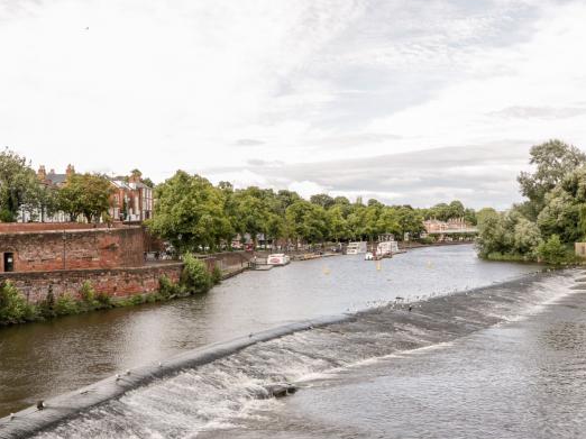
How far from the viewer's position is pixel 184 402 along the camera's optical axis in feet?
76.0

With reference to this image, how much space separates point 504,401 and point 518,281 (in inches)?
1761

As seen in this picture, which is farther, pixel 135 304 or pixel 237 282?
pixel 237 282

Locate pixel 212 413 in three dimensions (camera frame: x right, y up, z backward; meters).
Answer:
(-2.83, -6.84, -22.91)

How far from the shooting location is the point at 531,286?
61.6 m

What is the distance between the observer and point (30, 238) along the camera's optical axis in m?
50.5

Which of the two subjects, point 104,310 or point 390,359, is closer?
point 390,359

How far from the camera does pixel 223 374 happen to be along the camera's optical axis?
2659cm

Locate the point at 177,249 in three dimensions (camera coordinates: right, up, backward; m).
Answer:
(-13.76, -3.64, -77.99)

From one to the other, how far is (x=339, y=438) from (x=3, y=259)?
36.8 metres

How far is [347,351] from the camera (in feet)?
107

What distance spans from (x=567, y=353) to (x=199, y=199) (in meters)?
53.7

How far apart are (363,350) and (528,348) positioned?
8.90 m

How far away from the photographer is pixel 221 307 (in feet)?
172

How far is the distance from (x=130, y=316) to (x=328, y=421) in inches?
1117

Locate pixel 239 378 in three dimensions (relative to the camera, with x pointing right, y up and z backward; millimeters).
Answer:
(-2180, -6526, -26607)

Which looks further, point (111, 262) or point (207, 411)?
point (111, 262)

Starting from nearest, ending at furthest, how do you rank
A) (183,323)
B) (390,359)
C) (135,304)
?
(390,359), (183,323), (135,304)

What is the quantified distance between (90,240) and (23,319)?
1260 cm

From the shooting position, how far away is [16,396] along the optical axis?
2466 centimetres

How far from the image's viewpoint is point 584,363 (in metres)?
30.2

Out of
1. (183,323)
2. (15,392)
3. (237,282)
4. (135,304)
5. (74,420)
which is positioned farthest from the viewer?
(237,282)

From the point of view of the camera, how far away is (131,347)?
34742 millimetres
